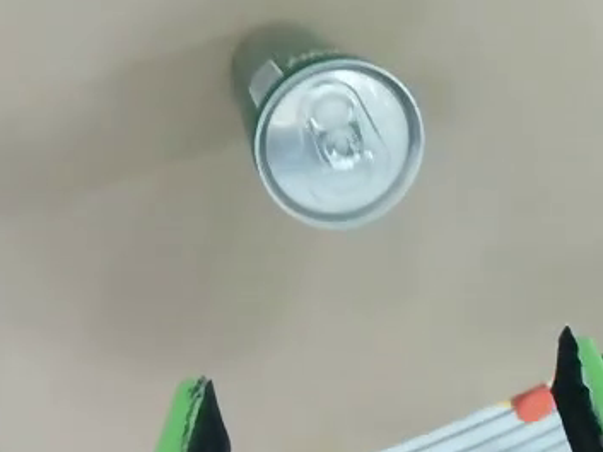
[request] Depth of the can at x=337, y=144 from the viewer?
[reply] approx. 0.18 meters
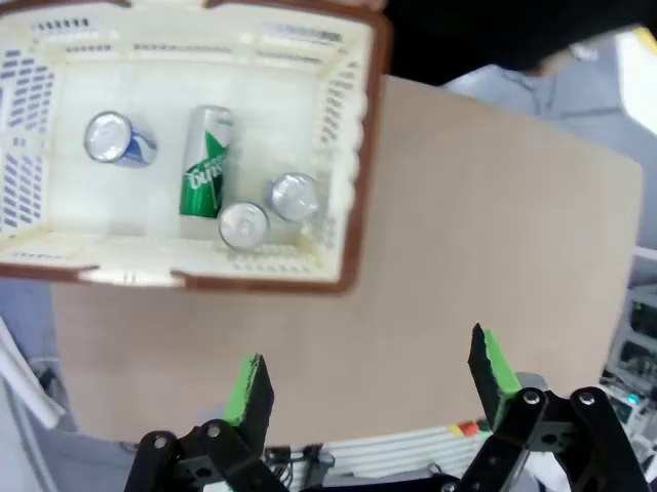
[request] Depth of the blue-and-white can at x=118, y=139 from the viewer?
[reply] approx. 0.30 meters
